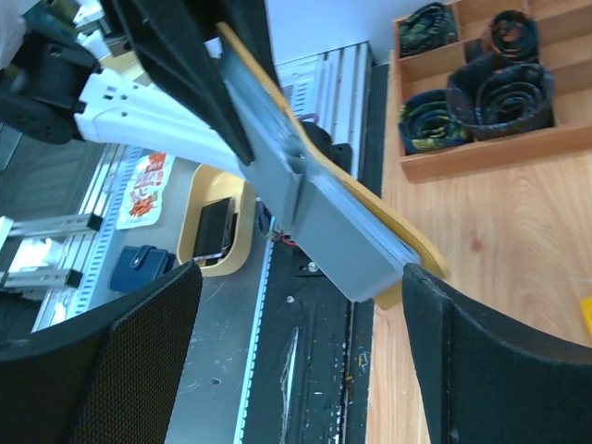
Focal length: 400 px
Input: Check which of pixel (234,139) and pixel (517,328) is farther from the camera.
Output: Pixel (234,139).
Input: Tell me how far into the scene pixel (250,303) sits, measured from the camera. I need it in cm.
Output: 53.8 centimetres.
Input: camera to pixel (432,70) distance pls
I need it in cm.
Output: 54.9 centimetres.
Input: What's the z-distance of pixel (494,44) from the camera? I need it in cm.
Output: 45.4 centimetres.
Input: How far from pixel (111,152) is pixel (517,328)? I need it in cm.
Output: 91.2 centimetres.
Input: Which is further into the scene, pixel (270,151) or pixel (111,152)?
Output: Pixel (111,152).
